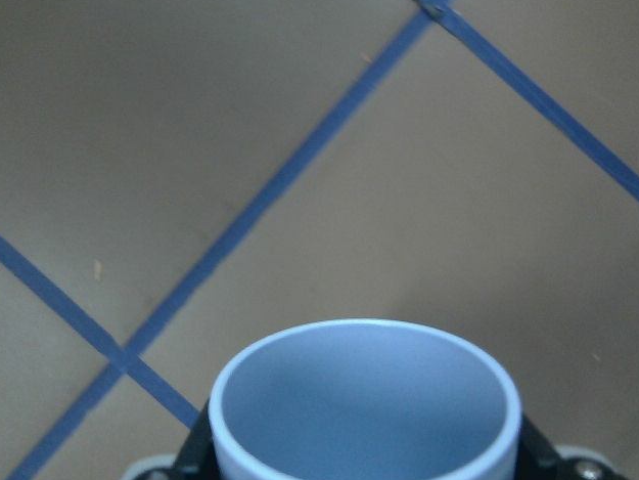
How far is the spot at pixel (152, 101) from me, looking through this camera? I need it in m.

Around 0.241 meters.

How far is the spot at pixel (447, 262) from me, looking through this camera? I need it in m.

Around 0.243 meters.

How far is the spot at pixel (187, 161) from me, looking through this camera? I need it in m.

Around 0.241 meters.

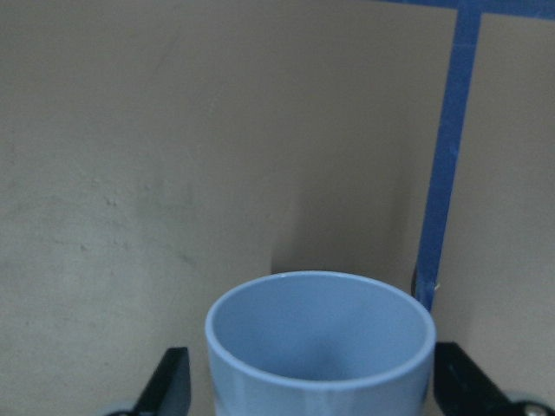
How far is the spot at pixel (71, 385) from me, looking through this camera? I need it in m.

Around 0.197 meters.

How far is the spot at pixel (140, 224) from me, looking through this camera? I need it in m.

Around 0.183 meters.

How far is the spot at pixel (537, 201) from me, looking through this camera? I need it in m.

Around 0.171 meters.

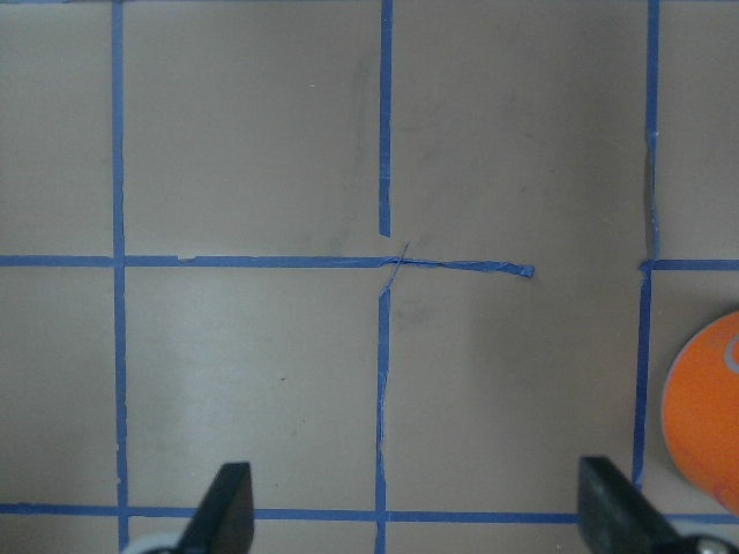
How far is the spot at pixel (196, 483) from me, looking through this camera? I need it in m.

Around 0.506 meters.

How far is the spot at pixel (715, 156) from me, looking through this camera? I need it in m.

Around 0.476 meters.

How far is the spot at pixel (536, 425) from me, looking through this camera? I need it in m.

Around 0.496 meters.

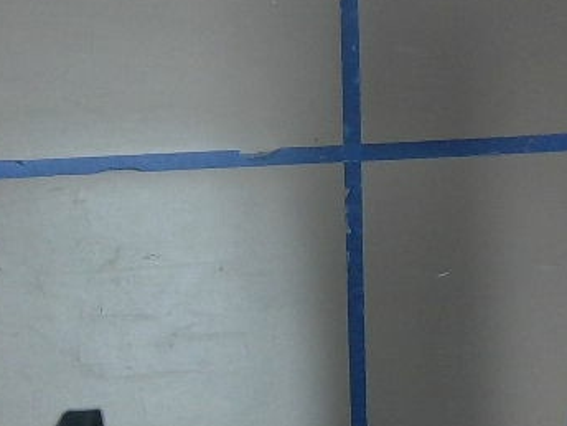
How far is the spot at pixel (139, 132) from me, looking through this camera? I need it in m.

Around 0.430 meters.

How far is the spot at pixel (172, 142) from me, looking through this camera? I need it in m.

Around 0.431 meters.

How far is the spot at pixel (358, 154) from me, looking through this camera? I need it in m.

Around 0.432 meters.

